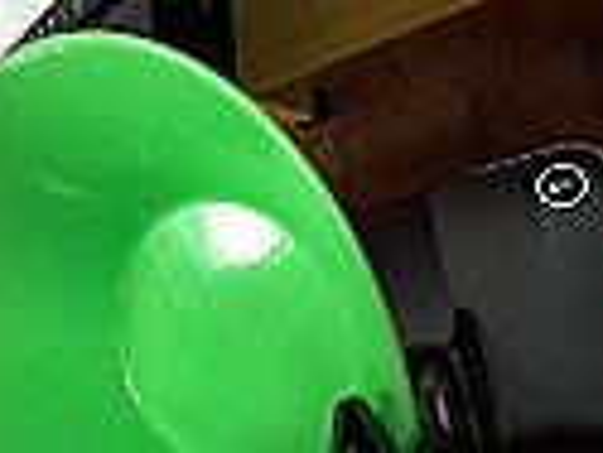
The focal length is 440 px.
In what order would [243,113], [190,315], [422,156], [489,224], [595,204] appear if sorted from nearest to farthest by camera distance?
[243,113]
[190,315]
[595,204]
[489,224]
[422,156]

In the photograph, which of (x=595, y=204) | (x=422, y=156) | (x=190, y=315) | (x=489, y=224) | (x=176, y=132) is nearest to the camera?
(x=176, y=132)

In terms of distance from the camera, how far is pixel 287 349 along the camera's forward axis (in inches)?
6.64

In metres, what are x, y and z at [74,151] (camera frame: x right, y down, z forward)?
(-0.091, -0.030, 0.177)

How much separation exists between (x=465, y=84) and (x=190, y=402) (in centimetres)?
86.7

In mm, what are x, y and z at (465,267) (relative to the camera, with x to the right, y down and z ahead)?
(226, 56, 594)

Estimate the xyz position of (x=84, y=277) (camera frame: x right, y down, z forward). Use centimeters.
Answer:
(-9.5, 2.2, 19.4)

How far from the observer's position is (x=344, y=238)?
110 millimetres

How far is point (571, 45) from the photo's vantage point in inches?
29.90

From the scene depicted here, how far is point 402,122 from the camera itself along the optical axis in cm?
96.1

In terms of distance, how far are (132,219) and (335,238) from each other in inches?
4.45

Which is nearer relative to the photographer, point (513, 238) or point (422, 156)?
point (513, 238)

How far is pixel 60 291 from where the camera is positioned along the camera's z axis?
19.2 cm

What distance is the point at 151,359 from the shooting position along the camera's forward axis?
0.620ft

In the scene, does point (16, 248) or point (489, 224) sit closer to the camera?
point (16, 248)

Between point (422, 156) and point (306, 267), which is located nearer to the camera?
point (306, 267)

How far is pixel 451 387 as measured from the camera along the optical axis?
1.788ft

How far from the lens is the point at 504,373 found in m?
0.56

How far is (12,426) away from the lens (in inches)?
7.00

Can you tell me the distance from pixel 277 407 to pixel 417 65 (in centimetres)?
91.4

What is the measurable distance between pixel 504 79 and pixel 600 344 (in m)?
0.54

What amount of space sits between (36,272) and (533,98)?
33.76 inches

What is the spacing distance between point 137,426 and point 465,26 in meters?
0.93
